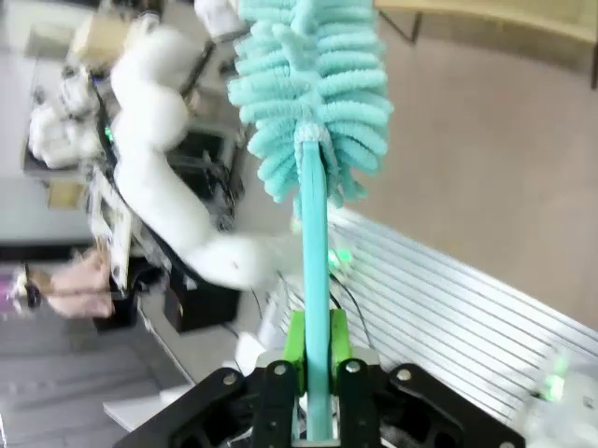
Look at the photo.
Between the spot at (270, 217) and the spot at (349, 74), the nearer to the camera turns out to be the spot at (349, 74).
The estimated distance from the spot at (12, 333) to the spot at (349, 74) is 4.170 metres.
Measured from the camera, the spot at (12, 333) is 2.726 metres away.
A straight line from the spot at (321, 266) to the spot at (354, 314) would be 0.828 metres long.
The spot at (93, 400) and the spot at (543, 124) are 3.552 metres apart.
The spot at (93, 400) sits 2.555 metres from the camera.
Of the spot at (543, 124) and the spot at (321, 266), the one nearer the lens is the spot at (321, 266).
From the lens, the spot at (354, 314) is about 0.909 metres away.
